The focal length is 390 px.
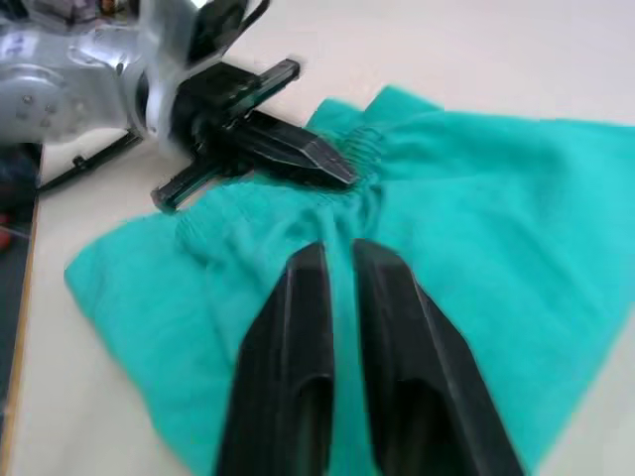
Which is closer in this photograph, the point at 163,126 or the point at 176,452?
the point at 176,452

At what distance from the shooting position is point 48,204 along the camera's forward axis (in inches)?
11.17

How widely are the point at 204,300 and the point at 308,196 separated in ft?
0.234

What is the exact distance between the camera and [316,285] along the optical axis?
74 mm

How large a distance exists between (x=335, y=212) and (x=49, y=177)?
24.6cm

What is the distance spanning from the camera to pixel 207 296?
15.8 centimetres

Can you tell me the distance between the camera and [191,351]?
0.478ft

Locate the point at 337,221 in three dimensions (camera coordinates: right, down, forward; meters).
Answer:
(0.009, -0.006, 0.172)

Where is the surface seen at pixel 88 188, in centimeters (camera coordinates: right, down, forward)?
(-17.2, -3.4, 28.9)

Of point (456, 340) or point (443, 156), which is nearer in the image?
point (456, 340)

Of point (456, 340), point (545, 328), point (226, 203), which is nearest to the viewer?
point (456, 340)

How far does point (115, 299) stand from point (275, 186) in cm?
9.1

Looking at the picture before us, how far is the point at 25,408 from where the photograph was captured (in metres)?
0.171

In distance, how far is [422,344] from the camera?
0.064 metres

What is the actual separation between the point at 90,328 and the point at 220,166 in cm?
11.1

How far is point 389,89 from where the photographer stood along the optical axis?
246 mm

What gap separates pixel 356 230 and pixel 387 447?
0.106 m

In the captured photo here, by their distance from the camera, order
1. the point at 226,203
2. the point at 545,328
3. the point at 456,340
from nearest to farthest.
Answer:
1. the point at 456,340
2. the point at 545,328
3. the point at 226,203

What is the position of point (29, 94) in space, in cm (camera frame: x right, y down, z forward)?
(-16.5, -8.0, 21.9)

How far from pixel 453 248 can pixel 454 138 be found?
65 millimetres

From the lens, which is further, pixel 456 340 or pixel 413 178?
pixel 413 178

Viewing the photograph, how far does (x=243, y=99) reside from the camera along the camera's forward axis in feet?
0.680

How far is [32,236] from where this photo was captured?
0.260m
